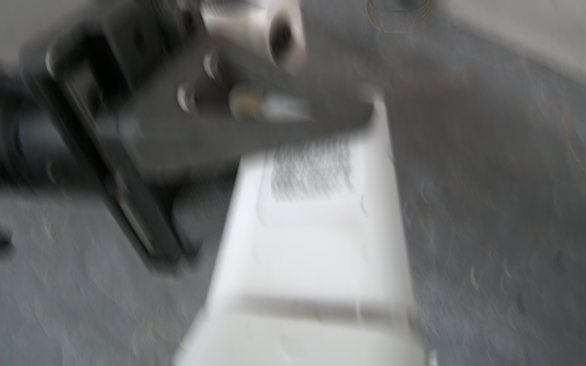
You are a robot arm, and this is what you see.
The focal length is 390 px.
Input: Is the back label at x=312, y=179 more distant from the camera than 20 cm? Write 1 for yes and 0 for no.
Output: 0
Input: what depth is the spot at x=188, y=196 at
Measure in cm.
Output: 15.4
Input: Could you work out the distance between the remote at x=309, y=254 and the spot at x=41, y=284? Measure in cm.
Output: 38.3
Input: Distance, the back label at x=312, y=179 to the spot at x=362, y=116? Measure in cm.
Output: 2.8
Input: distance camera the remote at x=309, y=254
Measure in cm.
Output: 10.5
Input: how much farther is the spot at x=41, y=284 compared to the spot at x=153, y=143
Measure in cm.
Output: 25.9
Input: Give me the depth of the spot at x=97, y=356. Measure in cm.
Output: 33.7
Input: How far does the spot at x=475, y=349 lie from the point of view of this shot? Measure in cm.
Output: 28.3
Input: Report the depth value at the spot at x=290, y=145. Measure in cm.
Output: 13.2
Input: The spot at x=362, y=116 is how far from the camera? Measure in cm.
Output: 13.4
